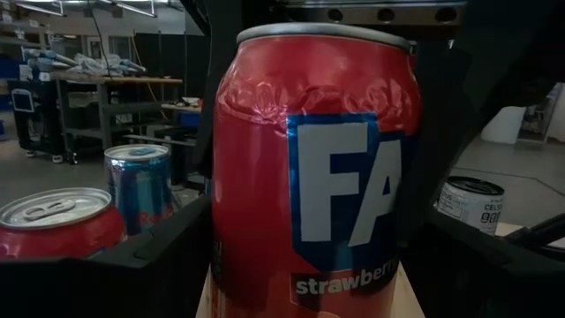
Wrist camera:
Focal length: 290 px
- distance from camera to point (302, 208): 6.9 cm
- point (328, 94) distance to camera: 6.4 cm
- point (403, 231) camera range: 7.6 cm
- lens-to-point (312, 278) distance: 7.1 cm
- point (262, 119) camera depth: 6.8 cm
- point (522, 219) depth (from camera): 263.3 cm
